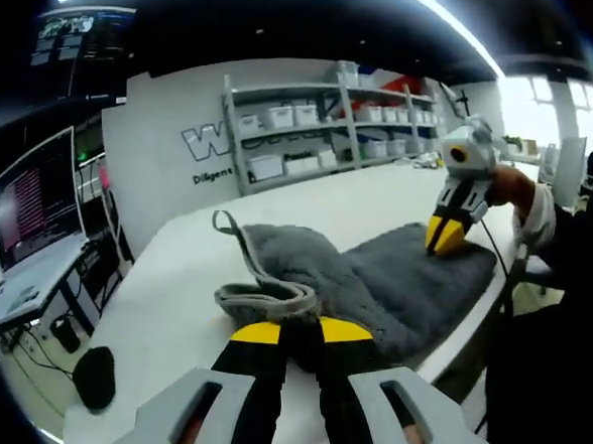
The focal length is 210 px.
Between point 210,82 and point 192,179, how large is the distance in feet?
4.985

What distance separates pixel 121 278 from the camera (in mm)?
1943

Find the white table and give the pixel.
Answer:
(306, 206)

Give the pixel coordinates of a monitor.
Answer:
(33, 200)

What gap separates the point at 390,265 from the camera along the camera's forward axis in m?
0.237

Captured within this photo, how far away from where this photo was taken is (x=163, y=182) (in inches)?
100.05

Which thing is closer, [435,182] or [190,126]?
[435,182]

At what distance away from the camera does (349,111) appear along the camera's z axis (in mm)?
2623

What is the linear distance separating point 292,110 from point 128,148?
2.309m

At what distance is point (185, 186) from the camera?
2.711 m

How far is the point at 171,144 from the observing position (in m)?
2.496

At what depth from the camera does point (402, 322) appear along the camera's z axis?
0.530 feet

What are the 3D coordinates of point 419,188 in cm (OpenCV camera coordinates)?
(44.3, -12.2, 67.8)

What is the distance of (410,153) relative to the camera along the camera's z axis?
3.485m

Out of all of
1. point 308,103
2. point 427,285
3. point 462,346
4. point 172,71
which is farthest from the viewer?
point 308,103

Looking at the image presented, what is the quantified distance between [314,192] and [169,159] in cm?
254.5

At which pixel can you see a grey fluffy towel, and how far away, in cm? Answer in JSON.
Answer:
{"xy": [396, 277], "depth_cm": 21.1}

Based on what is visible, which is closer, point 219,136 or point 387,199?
point 387,199

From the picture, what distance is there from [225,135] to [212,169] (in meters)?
0.537

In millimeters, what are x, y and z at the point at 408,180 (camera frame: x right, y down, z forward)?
(494, -184, 838)
